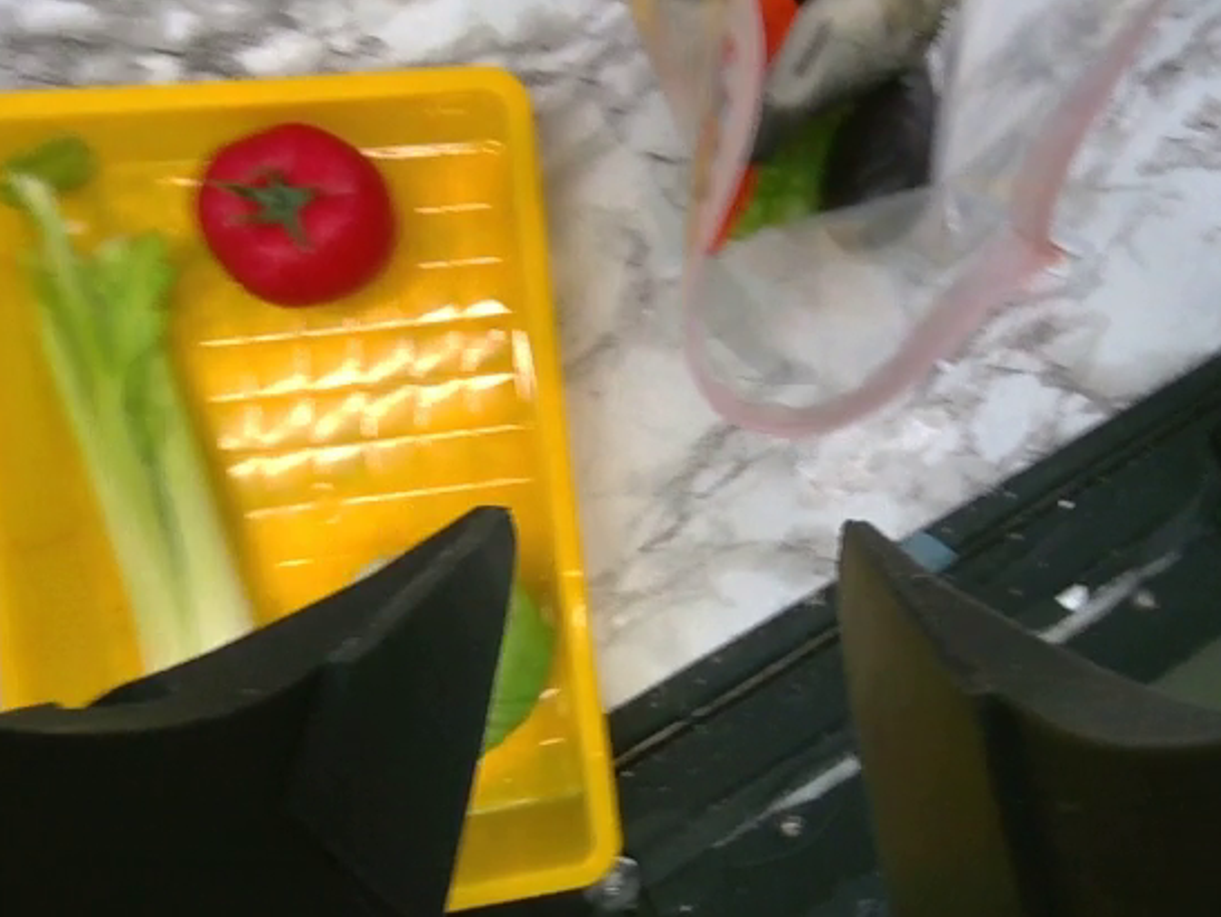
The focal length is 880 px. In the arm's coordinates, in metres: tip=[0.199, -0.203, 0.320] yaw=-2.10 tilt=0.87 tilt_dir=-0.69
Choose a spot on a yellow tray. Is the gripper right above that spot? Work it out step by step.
Yellow tray: at (549, 466)
Going straight down, the gripper lands at: (584, 459)
Gap right in the image ≈ -0.018 m
Gap up in the image ≈ 0.000 m
Image right, in the arm's axes = (cos(yaw), sin(yaw)) = (cos(-2.10), sin(-2.10)) = (-0.505, -0.863)
Image up, in the arm's axes = (-sin(yaw), cos(yaw)) = (0.863, -0.505)
Move = gap right × image right + gap up × image up = -0.018 × (-0.505, -0.863) + 0.000 × (0.863, -0.505) = (0.009, 0.016) m
Goal = tip + move = (0.199, -0.203) + (0.009, 0.016) = (0.208, -0.187) m
Distance to move = √(0.009² + 0.016²) = 0.018 m
Lined up (within 0.02 m)? 0.018 < 0.02, so yes
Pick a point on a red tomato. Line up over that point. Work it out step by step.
Red tomato: at (294, 213)
Going straight down, the gripper lands at: (584, 459)
Gap right in the image ≈ -0.123 m
Gap up in the image ≈ 0.108 m
Image right, in the arm's axes = (cos(yaw), sin(yaw)) = (cos(-2.10), sin(-2.10)) = (-0.505, -0.863)
Image up, in the arm's axes = (-sin(yaw), cos(yaw)) = (0.863, -0.505)
Move = gap right × image right + gap up × image up = -0.123 × (-0.505, -0.863) + 0.108 × (0.863, -0.505) = (0.155, 0.052) m
Goal = tip + move = (0.199, -0.203) + (0.155, 0.052) = (0.354, -0.151) m
Distance to move = √(0.155² + 0.052²) = 0.163 m
Lined up before the move (within 0.02 m)? 0.163 ≥ 0.02, so no
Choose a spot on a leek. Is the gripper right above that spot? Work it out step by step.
Leek: at (126, 423)
Going straight down, the gripper lands at: (584, 459)
Gap right in the image ≈ -0.207 m
Gap up in the image ≈ 0.020 m
Image right, in the arm's axes = (cos(yaw), sin(yaw)) = (cos(-2.10), sin(-2.10)) = (-0.505, -0.863)
Image up, in the arm's axes = (-sin(yaw), cos(yaw)) = (0.863, -0.505)
Move = gap right × image right + gap up × image up = -0.207 × (-0.505, -0.863) + 0.020 × (0.863, -0.505) = (0.122, 0.169) m
Goal = tip + move = (0.199, -0.203) + (0.122, 0.169) = (0.321, -0.034) m
Distance to move = √(0.122² + 0.169²) = 0.208 m
Lined up (within 0.02 m)? 0.208 ≥ 0.02, so no
